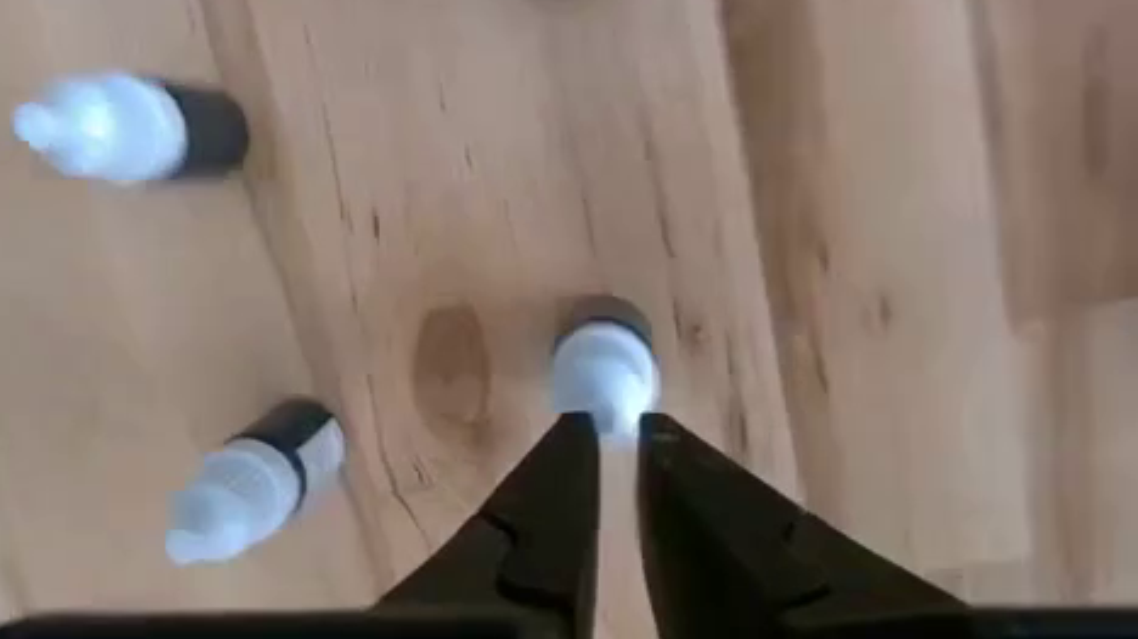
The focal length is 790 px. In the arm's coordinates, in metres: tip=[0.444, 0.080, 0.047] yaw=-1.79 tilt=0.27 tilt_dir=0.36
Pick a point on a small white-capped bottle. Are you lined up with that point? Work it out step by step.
Small white-capped bottle: pixel (604, 365)
Where the gripper would land: (635, 384)
Error right in the picture: about -0.006 m
Error up in the picture: about 0.004 m
Picture right, in the arm's axes = (cos(yaw), sin(yaw)) = (cos(-1.79), sin(-1.79)) = (-0.217, -0.976)
Picture up, in the arm's axes = (-sin(yaw), cos(yaw)) = (0.976, -0.217)
Move = error right * picture right + error up * picture up = -0.006 * (-0.217, -0.976) + 0.004 * (0.976, -0.217) = (0.005, 0.005) m
Target = tip + move = (0.444, 0.080) + (0.005, 0.005) = (0.449, 0.085) m
Length of the move = sqrt(0.005^2 + 0.005^2) = 0.007 m
Lined up (within 0.02 m)? 0.007 < 0.02, so yes
